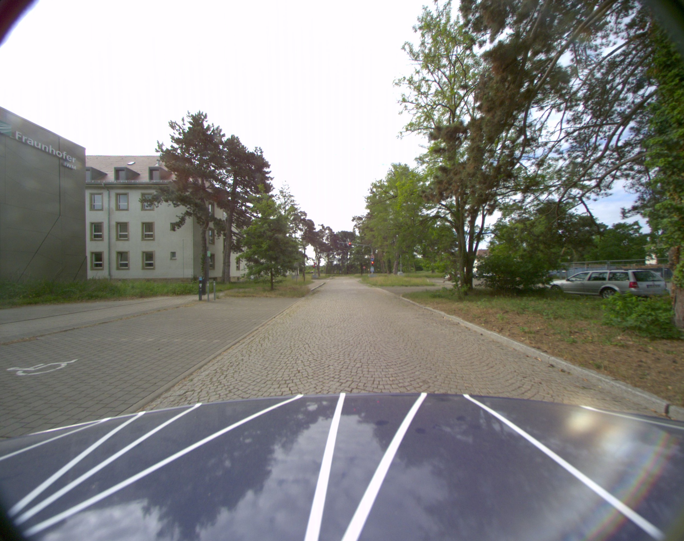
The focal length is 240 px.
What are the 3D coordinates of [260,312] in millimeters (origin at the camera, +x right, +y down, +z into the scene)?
(-3696, 1748, 10760)

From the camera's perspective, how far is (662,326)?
4.04 metres

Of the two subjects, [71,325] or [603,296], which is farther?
[603,296]

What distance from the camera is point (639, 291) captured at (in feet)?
32.7

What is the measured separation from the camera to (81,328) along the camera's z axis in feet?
23.9

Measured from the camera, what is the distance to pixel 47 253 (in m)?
14.3

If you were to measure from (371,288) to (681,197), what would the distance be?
19.7 metres

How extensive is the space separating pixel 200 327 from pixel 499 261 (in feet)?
47.3

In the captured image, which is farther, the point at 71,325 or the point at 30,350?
the point at 71,325

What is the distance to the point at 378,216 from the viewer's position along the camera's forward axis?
16346 mm

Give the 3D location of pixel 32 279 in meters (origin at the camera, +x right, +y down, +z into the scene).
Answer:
(-17.55, 0.36, 13.57)

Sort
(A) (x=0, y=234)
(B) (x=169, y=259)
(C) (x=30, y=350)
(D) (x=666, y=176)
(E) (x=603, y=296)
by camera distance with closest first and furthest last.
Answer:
(D) (x=666, y=176)
(C) (x=30, y=350)
(E) (x=603, y=296)
(A) (x=0, y=234)
(B) (x=169, y=259)

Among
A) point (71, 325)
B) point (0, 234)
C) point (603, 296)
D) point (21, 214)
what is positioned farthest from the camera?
point (21, 214)

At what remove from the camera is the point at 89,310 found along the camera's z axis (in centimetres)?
1020

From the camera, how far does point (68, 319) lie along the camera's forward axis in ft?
27.7

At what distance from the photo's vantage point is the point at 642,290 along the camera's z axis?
9.91 m

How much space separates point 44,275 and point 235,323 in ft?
49.0

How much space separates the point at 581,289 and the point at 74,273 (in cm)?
2976

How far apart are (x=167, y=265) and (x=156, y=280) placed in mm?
2165

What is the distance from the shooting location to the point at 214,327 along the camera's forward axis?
307 inches

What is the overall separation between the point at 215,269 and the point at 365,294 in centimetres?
2476

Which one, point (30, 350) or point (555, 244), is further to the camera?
point (555, 244)

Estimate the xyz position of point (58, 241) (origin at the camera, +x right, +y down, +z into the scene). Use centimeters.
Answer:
(-1763, -199, 1486)
